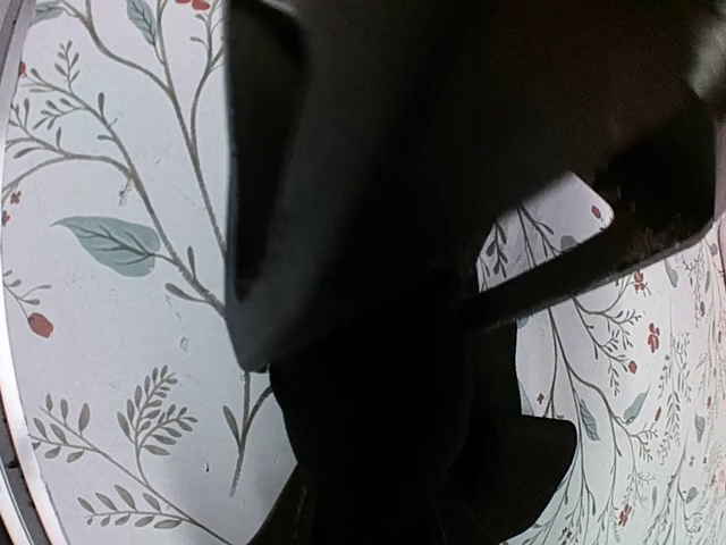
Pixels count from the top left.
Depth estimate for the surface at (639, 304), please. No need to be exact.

roughly 17 centimeters

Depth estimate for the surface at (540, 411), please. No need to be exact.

roughly 14 centimeters

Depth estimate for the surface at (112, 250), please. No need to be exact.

roughly 9 centimeters

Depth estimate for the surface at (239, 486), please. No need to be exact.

roughly 9 centimeters

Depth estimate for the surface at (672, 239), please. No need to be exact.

roughly 6 centimeters

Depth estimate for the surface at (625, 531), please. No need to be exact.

roughly 15 centimeters

